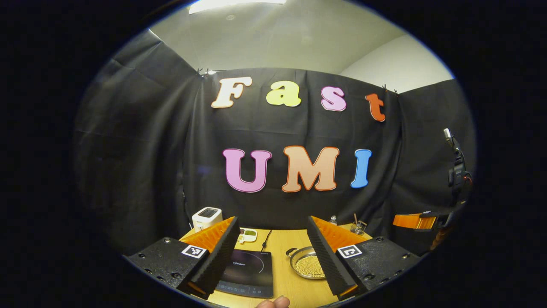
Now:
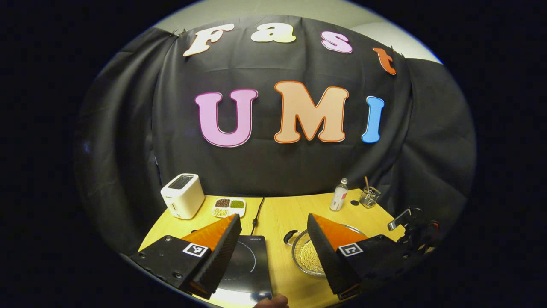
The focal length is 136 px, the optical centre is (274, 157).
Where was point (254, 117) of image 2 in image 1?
[267, 173]
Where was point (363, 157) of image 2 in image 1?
[354, 198]
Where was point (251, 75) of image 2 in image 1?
[266, 138]
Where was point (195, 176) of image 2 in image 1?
[219, 210]
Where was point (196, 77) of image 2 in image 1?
[223, 132]
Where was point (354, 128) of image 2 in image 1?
[344, 177]
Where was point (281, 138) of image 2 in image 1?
[287, 188]
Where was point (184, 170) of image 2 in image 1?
[208, 205]
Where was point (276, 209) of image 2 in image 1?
[281, 237]
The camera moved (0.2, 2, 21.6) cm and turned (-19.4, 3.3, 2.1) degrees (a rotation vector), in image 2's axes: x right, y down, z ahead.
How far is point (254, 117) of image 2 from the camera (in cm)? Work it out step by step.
Same point in image 1: (267, 173)
Lens distortion: too large to triangulate
Depth ≈ 52.5 cm
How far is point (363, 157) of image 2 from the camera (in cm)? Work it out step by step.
Same point in image 1: (354, 198)
Lens distortion: too large to triangulate
Depth ≈ 64.2 cm
